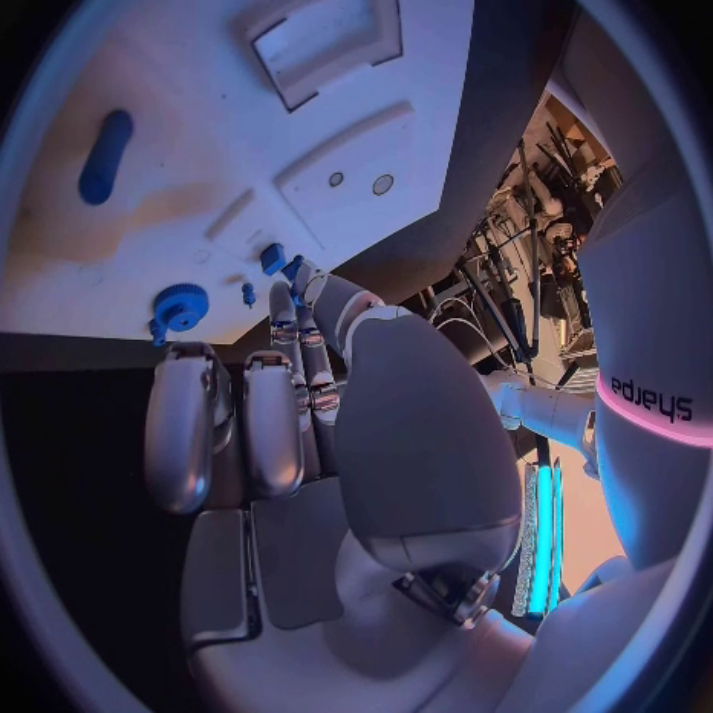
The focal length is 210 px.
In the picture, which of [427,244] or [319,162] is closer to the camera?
[319,162]

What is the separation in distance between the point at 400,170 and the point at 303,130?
0.098m

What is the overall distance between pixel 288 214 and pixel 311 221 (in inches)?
0.97

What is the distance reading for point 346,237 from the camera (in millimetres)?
232

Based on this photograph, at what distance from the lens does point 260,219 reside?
14.7 centimetres

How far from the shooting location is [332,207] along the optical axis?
17.3cm

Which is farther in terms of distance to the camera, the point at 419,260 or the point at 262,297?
the point at 419,260

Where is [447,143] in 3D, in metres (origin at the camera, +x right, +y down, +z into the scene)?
(0.089, -0.166, 0.148)

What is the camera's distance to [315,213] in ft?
0.561

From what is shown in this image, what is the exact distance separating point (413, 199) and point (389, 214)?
0.034m

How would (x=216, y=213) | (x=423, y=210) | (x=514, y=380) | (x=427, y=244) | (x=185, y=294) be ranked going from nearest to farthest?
(x=216, y=213), (x=185, y=294), (x=423, y=210), (x=427, y=244), (x=514, y=380)

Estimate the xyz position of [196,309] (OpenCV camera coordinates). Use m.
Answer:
(-0.170, -0.039, 0.178)

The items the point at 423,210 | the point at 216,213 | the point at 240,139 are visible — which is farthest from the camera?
the point at 423,210

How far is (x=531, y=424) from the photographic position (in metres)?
0.384

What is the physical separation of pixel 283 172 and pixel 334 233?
94mm

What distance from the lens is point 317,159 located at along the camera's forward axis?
0.399 ft

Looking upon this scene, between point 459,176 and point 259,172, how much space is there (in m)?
0.233

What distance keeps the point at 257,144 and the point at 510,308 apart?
85.1cm

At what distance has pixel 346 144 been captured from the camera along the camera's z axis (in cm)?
11.8

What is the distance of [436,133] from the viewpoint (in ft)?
0.441

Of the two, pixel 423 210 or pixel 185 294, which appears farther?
pixel 423 210

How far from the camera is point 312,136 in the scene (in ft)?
0.354

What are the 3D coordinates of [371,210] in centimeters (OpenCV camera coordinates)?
(1.6, -12.6, 20.1)
